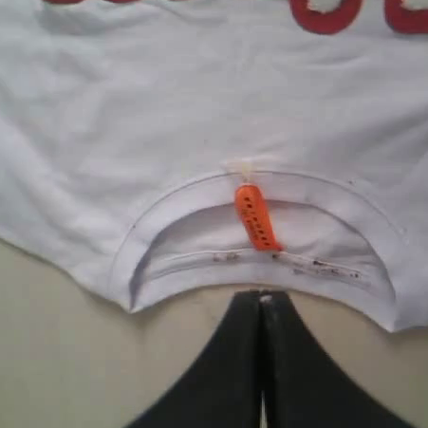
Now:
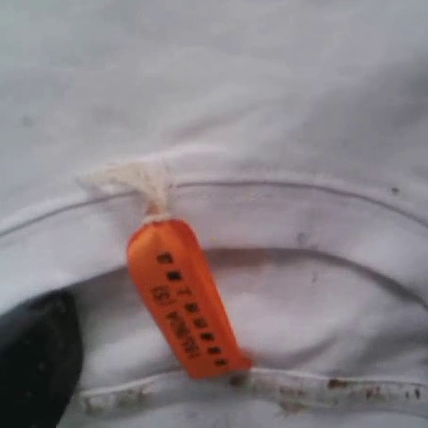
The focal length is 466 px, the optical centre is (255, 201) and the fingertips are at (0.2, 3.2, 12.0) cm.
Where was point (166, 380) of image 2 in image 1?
[246, 251]
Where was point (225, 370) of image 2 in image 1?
[268, 248]
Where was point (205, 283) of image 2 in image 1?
[263, 211]
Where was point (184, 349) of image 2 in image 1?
[252, 236]
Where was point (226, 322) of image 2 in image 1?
[270, 229]
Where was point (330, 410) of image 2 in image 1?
[314, 276]
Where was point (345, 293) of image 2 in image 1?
[325, 224]
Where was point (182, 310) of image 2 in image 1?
[252, 220]
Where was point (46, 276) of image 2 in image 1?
[203, 202]
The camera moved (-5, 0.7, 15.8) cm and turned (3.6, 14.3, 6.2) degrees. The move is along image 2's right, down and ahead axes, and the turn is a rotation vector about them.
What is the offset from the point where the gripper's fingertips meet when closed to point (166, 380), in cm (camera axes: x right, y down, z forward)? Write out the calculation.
Same point in image 1: (246, 251)
Lens distortion: small
Without the rotation = (246, 251) rotated by (-3.6, -14.3, -6.2) degrees = (134, 290)
Shift in y = 290 - 380 = -90 px
Pixels from centre = 290 - 201 = 89 px
Depth = (focal length · move down - pixels from centre · move ahead) / shift = (466 · 0.7 - 89 · 15.8) / (-90) = (326.2 - 1406.2) / (-90) = -1080 / (-90) = 12.0 cm
Right of the camera = (x - centre x) · depth / focal length = (166 - 255) · 12.0 / 466 = -2.3 cm
Down from the camera = (y - centre y) · depth / focal length = (380 - 201) · 12.0 / 466 = 4.6 cm
Offset = (right, down, depth) - fingertips = (-2.3, 4.6, 12.0) - (0.2, 3.2, 12.0) = (-2.5, 1.4, 0.0) cm
Between the fingers? maybe
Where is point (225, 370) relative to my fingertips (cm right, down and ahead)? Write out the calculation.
Same point in image 1: (268, 248)
Lens distortion: small
Without the rotation = (268, 248) rotated by (-3.6, -14.3, -6.2) degrees = (157, 284)
Shift in y = 284 - 370 = -86 px
Pixels from centre = 284 - 201 = 83 px
Depth = (focal length · move down - pixels from centre · move ahead) / shift = (466 · 0.7 - 83 · 15.8) / (-86) = (326.2 - 1311.4) / (-86) = -985.2 / (-86) = 11.5 cm
Right of the camera = (x - centre x) · depth / focal length = (225 - 255) · 11.5 / 466 = -0.7 cm
Down from the camera = (y - centre y) · depth / focal length = (370 - 201) · 11.5 / 466 = 4.2 cm
Offset = (right, down, depth) - fingertips = (-0.7, 4.2, 11.5) - (0.2, 3.2, 12.0) = (-0.9, 1.0, -0.5) cm
Between the fingers? yes
